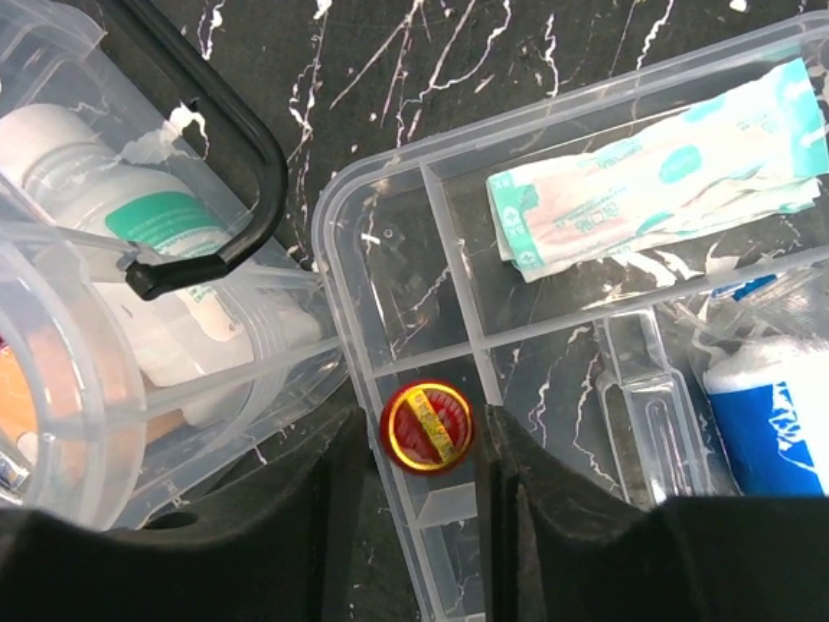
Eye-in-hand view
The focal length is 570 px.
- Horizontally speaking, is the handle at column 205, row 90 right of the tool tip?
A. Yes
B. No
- B
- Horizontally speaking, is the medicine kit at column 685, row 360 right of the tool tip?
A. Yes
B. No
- A
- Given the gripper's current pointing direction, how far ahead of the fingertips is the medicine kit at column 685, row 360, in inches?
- 1.0 in
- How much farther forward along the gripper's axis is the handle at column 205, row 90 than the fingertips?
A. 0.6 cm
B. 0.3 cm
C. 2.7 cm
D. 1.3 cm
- C
